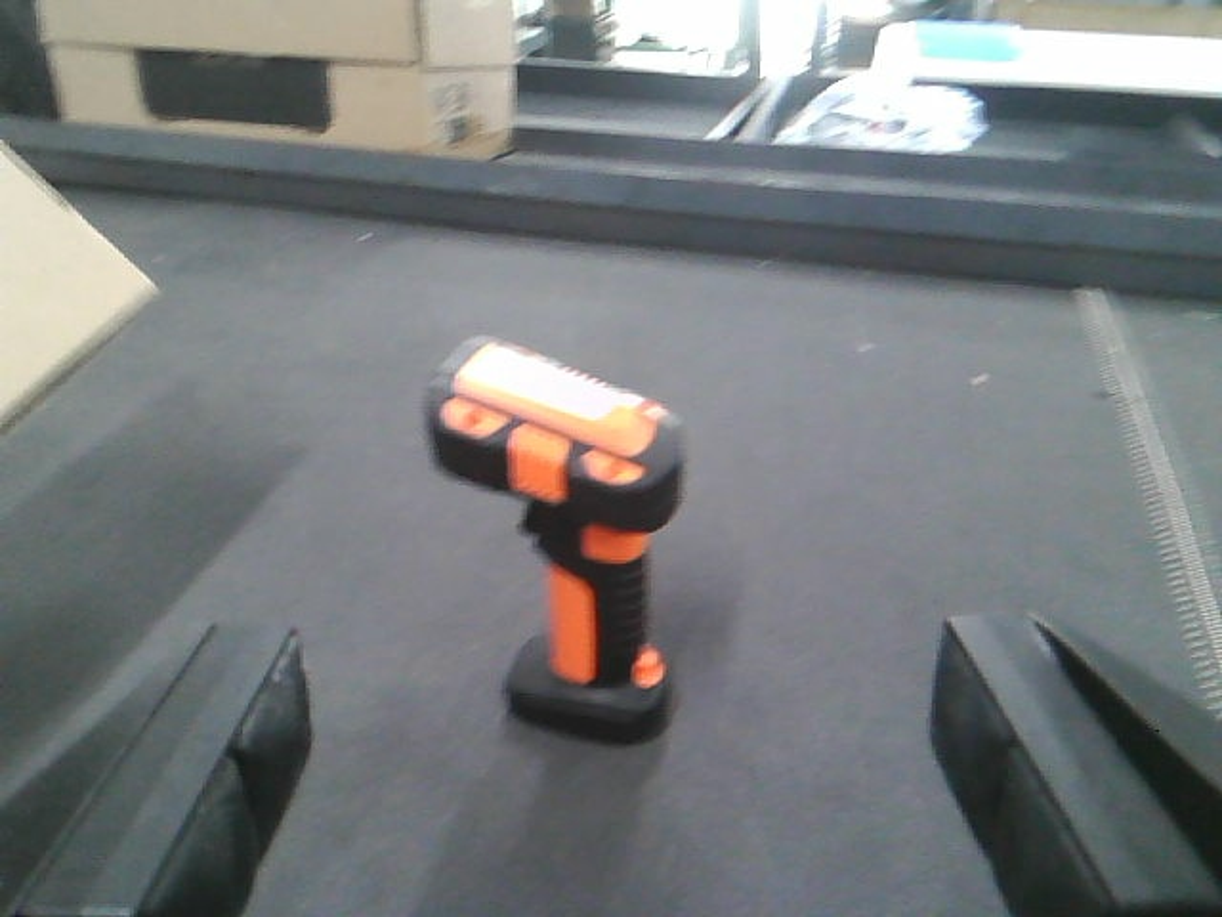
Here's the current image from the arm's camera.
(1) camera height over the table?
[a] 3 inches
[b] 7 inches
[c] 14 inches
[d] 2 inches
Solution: c
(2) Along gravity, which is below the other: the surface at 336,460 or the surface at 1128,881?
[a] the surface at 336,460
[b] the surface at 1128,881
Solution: a
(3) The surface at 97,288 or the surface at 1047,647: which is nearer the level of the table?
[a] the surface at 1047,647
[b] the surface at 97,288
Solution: b
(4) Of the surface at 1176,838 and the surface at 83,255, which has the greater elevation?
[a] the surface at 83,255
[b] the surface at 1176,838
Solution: b
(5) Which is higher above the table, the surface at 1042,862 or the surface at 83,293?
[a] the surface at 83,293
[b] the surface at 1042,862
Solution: b
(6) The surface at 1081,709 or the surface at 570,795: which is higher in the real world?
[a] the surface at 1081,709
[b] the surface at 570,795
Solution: a
